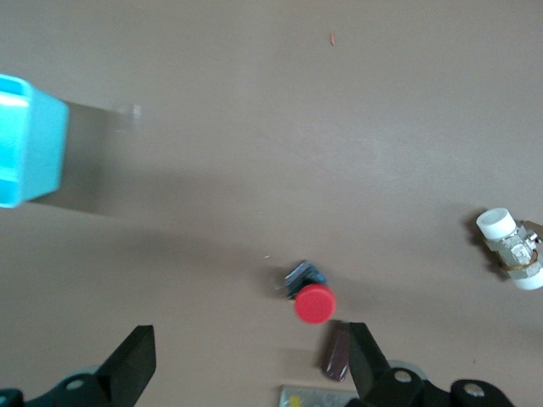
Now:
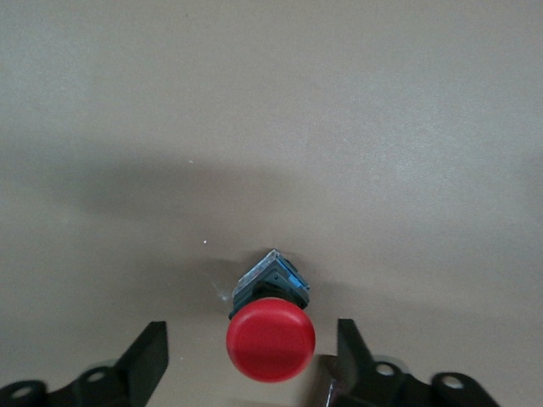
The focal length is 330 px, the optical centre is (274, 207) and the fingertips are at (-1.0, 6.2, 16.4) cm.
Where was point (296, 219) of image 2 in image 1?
[317, 242]
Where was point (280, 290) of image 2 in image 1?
[314, 282]
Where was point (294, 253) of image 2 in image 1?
[317, 261]
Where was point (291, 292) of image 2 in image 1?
[319, 282]
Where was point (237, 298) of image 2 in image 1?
[289, 287]
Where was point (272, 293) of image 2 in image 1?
[312, 283]
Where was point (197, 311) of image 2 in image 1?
[262, 296]
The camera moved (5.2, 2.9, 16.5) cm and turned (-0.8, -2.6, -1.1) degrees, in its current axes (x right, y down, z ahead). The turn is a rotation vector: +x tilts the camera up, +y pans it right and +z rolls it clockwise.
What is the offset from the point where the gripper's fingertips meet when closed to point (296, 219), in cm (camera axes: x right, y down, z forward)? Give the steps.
Match in image 1: (317, 242)
Lens distortion: small
With the camera's turn undone = (317, 242) rotated by (0.8, 2.6, 1.1) degrees = (332, 239)
Disparity in x = 332 - 296 = 36 px
Pixels from centre = 332 - 274 = 58 px
Depth = (focal length · move right - pixels from centre · move ahead) / disparity = (330 · 5.2 - 58 · 16.5) / 36 = (1716 - 957) / 36 = 759 / 36 = 21.1 cm
Right of the camera = (x - centre x) · depth / focal length = (296 - 274) · 21.1 / 330 = 1.4 cm
Down from the camera = (y - centre y) · depth / focal length = (219 - 207) · 21.1 / 330 = 0.8 cm
From the fingertips = (right, down, depth) - fingertips = (1.4, 0.8, 21.1) - (-1.0, 6.2, 16.4) = (2.4, -5.4, 4.7) cm
If I closed now, would that point be between the fingertips? no
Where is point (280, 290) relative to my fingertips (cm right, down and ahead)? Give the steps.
Match in image 1: (314, 282)
Lens distortion: small
With the camera's turn undone = (314, 282) rotated by (0.8, 2.6, 1.1) degrees = (328, 279)
Disparity in x = 328 - 280 = 48 px
Pixels from centre = 328 - 274 = 54 px
Depth = (focal length · move right - pixels from centre · move ahead) / disparity = (330 · 5.2 - 54 · 16.5) / 48 = (1716 - 891) / 48 = 825 / 48 = 17.2 cm
Right of the camera = (x - centre x) · depth / focal length = (280 - 274) · 17.2 / 330 = 0.3 cm
Down from the camera = (y - centre y) · depth / focal length = (290 - 207) · 17.2 / 330 = 4.3 cm
From the fingertips = (right, down, depth) - fingertips = (0.3, 4.3, 17.2) - (-1.0, 6.2, 16.4) = (1.3, -1.9, 0.8) cm
If I closed now, would that point be between the fingertips? maybe
